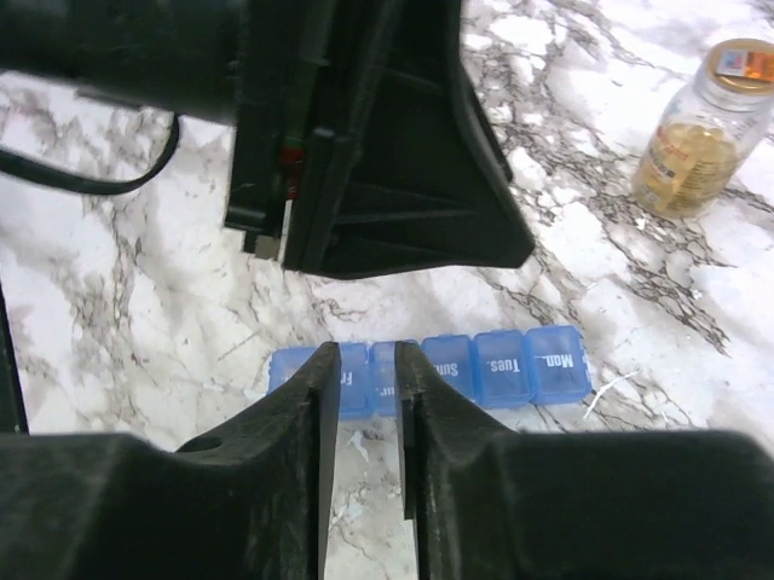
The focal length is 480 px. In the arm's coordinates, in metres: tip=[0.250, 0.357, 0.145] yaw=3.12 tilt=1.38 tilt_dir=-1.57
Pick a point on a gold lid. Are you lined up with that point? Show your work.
Gold lid: pixel (740, 63)
Going straight down, the gripper lands at: (403, 436)
Offset right in the image ~ 0.176 m
Offset up in the image ~ 0.148 m
Image right, in the arm's axes = (cos(yaw), sin(yaw)) = (cos(3.12), sin(3.12)) = (-1.000, 0.022)
Image up, in the arm's axes = (-sin(yaw), cos(yaw)) = (-0.022, -1.000)
Move = offset right * image right + offset up * image up = 0.176 * (-1.000, 0.022) + 0.148 * (-0.022, -1.000) = (-0.179, -0.144) m
New position = tip + move = (0.250, 0.357) + (-0.179, -0.144) = (0.071, 0.213) m
Distance to move = sqrt((-0.179)**2 + (-0.144)**2) = 0.230 m
Lined up (within 0.02 m)? 0.230 >= 0.02, so no
